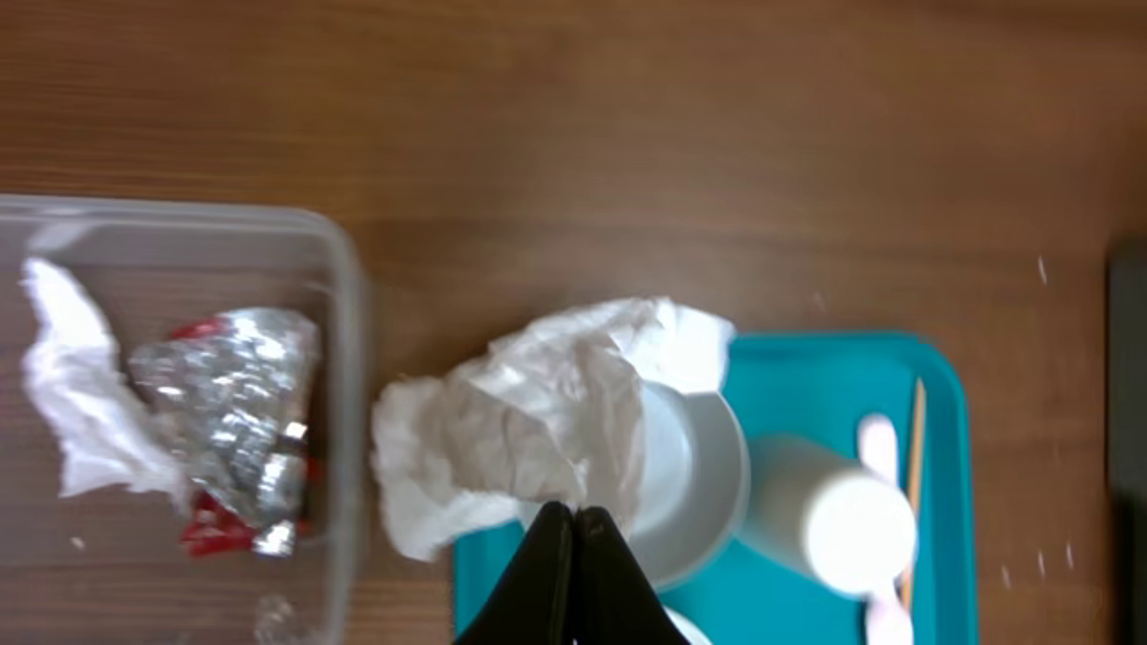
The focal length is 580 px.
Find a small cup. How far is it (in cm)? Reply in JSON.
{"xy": [830, 520], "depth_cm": 26.3}
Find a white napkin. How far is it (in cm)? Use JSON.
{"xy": [94, 411], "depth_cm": 27.4}
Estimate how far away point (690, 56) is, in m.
0.355
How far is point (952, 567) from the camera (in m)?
0.346
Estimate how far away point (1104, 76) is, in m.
0.388
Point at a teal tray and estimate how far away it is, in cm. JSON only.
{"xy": [810, 382], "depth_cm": 35.1}
